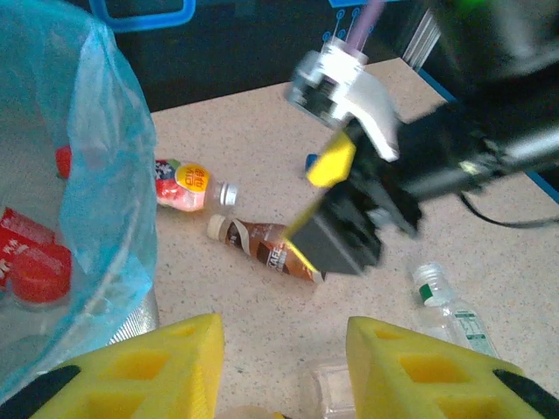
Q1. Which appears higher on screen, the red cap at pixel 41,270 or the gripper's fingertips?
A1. The red cap at pixel 41,270

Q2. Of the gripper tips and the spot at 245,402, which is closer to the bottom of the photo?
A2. The spot at 245,402

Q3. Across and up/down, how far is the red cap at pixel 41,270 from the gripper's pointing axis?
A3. 129 mm to the left, 37 mm down

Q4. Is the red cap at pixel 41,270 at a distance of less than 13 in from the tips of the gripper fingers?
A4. Yes

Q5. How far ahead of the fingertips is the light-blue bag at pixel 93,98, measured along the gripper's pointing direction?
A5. ~106 mm

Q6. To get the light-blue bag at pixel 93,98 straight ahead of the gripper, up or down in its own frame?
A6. Up

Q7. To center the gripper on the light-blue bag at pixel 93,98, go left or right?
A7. Left

